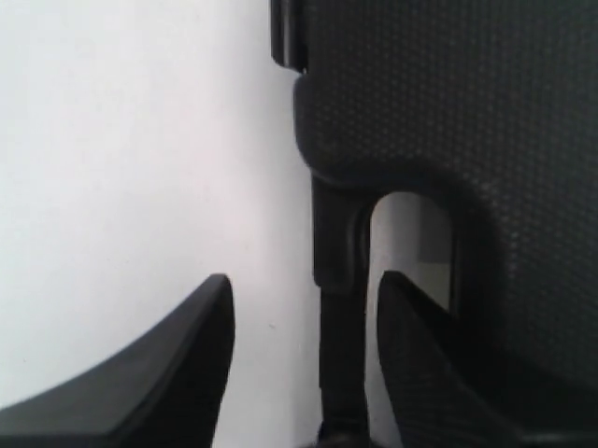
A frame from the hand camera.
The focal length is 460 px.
Query: Would the right arm have the shorter reach to the textured case located at (448, 94), if arms stood at the photo's left and right edges?
Result: yes
Query: Is the textured case located at (448, 94) closer to the image's left edge than to its right edge?
Result: no
